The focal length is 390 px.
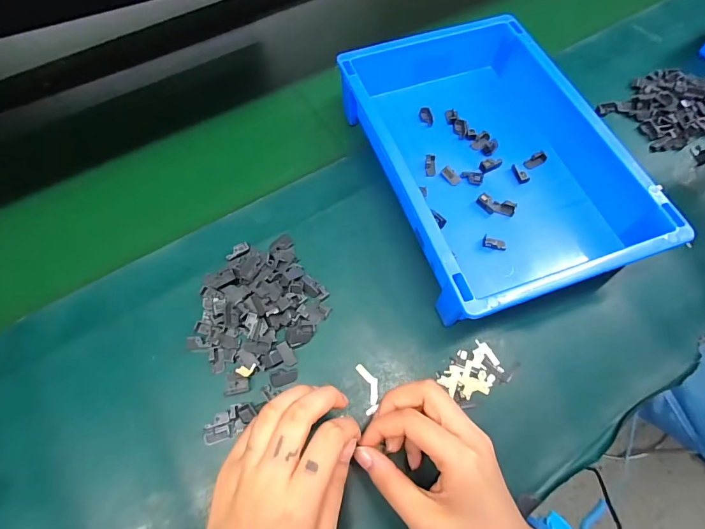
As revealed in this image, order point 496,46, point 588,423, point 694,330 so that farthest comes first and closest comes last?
point 496,46, point 694,330, point 588,423

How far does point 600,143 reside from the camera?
0.37 metres

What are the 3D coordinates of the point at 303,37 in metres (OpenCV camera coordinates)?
(-0.077, -0.354, 0.614)

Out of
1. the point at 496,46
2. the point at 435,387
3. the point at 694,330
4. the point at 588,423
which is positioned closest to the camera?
the point at 435,387

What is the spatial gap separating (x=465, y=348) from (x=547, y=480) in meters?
0.12

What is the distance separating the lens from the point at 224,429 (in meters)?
0.31

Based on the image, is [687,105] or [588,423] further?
[687,105]

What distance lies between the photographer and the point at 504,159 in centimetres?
42.3

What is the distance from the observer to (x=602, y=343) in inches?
13.92

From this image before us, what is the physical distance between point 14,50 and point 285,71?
39.8cm

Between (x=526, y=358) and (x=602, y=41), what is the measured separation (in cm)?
43.3

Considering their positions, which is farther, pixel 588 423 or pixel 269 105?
pixel 269 105

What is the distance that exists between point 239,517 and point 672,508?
1.15m

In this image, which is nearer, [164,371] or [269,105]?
[164,371]

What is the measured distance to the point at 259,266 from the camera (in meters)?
0.36

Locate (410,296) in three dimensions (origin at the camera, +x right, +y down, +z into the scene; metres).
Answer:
(0.054, 0.029, 0.365)

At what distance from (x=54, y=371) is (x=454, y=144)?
43.5 cm

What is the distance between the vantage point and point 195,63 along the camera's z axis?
1.726 feet

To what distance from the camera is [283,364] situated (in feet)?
1.10

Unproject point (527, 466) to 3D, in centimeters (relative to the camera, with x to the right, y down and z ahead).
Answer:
(13.9, 16.1, 31.3)

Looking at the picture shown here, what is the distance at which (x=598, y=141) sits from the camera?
372 mm

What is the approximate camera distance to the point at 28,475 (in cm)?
30.4

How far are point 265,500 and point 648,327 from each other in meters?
0.36
